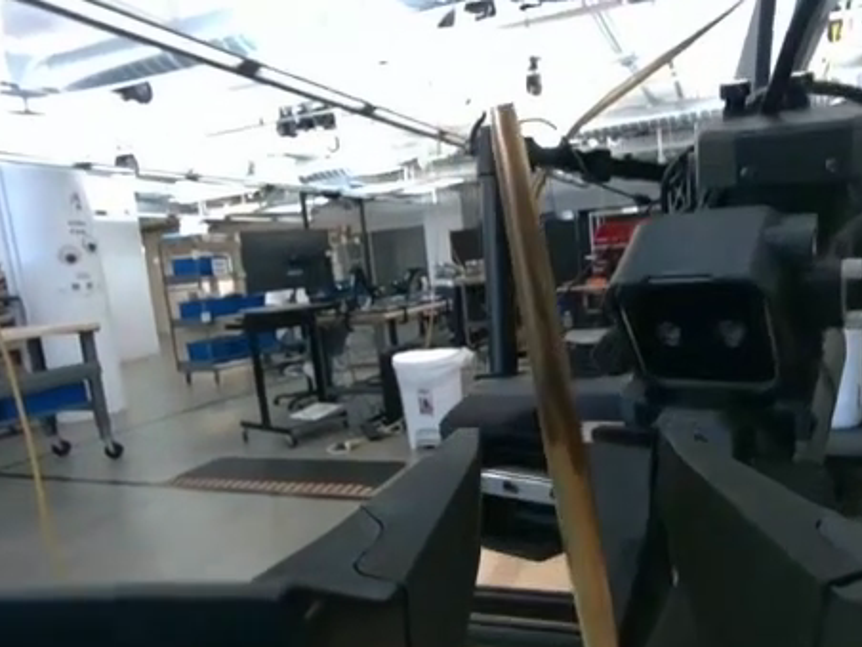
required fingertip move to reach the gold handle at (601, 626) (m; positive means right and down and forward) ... [0.007, 0.039, 0.000]
